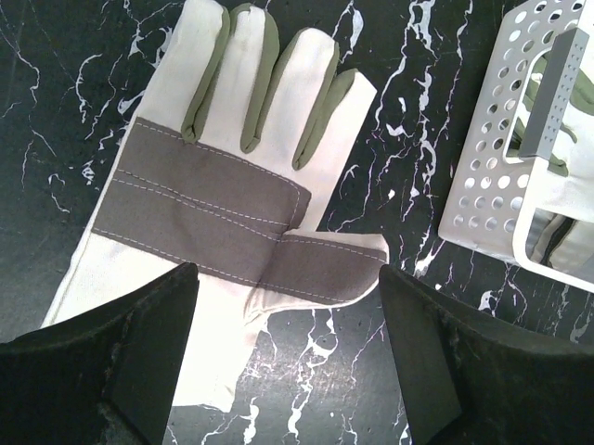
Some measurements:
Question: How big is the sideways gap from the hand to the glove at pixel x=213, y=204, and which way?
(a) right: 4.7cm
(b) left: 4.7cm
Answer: (b)

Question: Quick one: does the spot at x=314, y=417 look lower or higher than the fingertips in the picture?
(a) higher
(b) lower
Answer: (b)

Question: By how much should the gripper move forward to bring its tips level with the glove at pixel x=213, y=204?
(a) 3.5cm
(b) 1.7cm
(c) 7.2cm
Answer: (c)

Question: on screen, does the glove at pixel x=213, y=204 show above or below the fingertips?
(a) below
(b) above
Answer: (b)

